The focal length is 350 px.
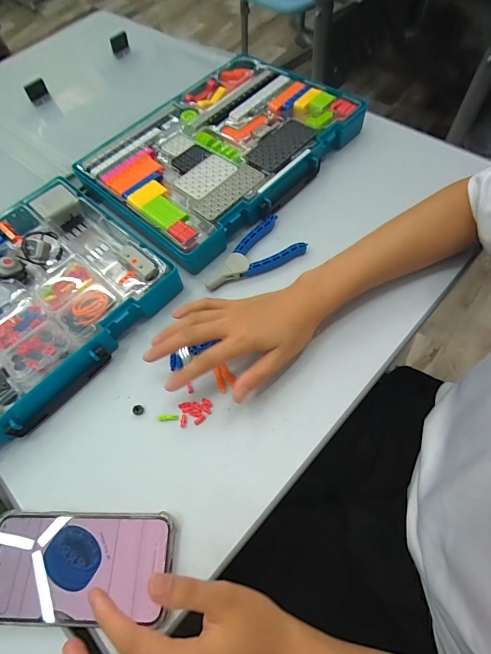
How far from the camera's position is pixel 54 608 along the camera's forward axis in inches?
11.09

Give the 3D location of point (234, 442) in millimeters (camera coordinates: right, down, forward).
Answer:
(-10, 113, 336)

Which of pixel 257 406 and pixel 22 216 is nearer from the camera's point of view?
pixel 257 406

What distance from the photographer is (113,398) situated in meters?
0.374

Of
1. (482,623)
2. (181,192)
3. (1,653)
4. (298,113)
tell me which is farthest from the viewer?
(298,113)

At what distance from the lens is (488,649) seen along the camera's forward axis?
0.813 ft

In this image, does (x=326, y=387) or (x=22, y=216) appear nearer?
(x=326, y=387)

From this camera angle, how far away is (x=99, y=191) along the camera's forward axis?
1.544 ft

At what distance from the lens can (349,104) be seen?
0.498 m

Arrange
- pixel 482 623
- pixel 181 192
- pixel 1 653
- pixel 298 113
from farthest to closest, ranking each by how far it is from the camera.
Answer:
pixel 298 113 > pixel 181 192 > pixel 1 653 > pixel 482 623

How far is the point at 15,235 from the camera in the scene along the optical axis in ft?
1.457

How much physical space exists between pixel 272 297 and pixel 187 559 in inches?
9.79

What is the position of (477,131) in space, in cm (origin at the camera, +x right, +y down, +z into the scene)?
(83.5, -70.6, 124.6)

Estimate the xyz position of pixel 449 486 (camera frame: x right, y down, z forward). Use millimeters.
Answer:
(190, 149, 323)

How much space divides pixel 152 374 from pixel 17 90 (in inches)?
22.75

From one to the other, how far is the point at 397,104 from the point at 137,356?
1.911 m

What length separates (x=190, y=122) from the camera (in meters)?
0.514

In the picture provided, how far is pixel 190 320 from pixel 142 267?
0.107m

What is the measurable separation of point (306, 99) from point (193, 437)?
49.9 centimetres

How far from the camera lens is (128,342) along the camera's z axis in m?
0.402

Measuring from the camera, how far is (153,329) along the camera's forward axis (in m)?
0.401

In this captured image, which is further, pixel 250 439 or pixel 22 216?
pixel 22 216

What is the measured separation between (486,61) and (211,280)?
111.9 cm
